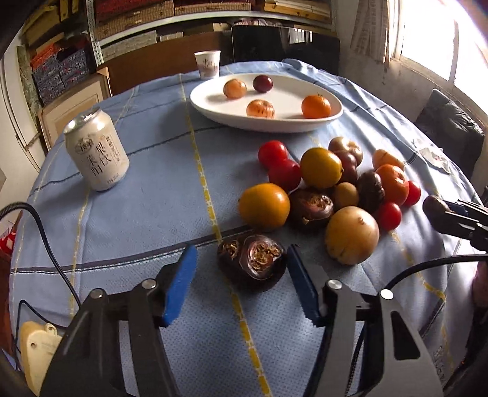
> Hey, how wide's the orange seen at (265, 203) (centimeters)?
3.8 cm.
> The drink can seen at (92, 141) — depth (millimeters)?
139 mm.
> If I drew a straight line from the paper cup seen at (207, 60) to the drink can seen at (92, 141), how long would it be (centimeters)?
40.6 cm.
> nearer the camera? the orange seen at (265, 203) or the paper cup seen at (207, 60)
The orange.
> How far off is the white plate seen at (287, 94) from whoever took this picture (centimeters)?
33.4 cm.
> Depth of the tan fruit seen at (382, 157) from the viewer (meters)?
0.173 m.
